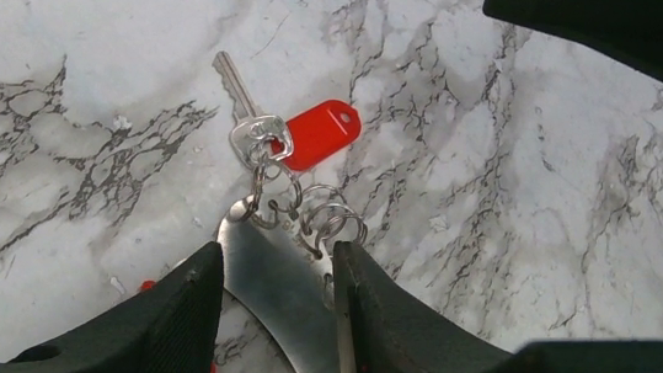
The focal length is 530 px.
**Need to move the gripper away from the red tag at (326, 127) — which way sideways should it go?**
left

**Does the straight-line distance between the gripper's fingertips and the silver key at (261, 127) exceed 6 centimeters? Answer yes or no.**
yes

